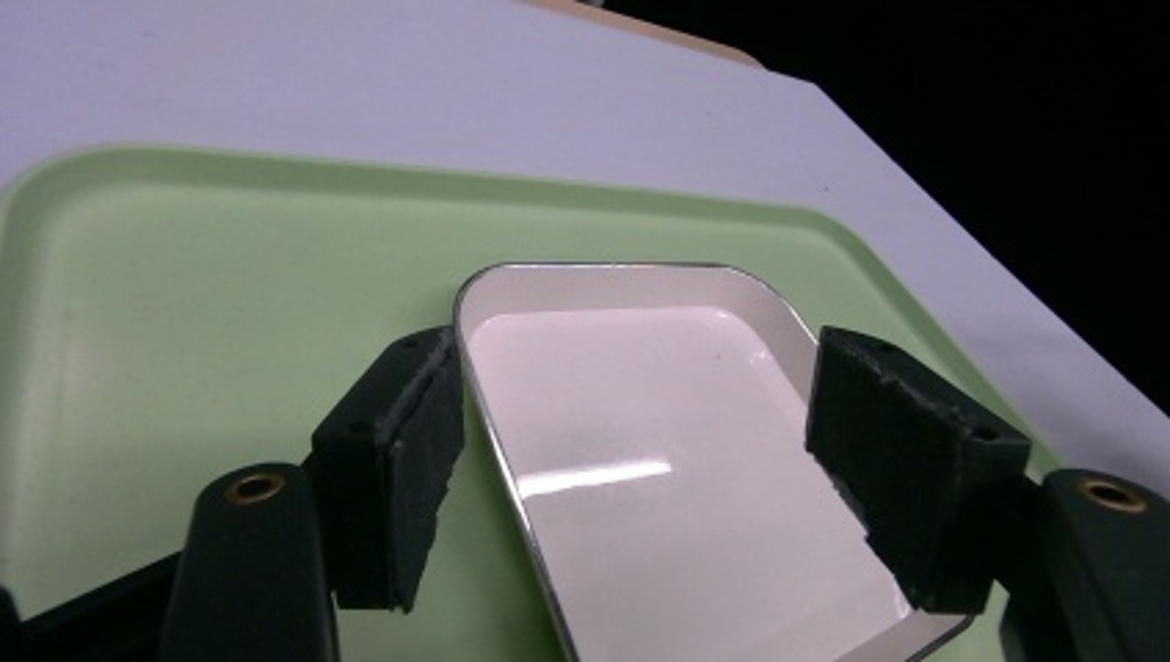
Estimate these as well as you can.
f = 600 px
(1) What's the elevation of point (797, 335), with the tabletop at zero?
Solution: 1.8 centimetres.
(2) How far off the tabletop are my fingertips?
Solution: 7.8 centimetres.
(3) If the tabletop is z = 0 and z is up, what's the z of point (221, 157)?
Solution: 1.6 centimetres.
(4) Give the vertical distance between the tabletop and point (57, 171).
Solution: 1.5 centimetres.
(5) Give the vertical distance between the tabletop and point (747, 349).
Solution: 0.0 centimetres.
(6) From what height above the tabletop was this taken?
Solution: 15.5 centimetres.
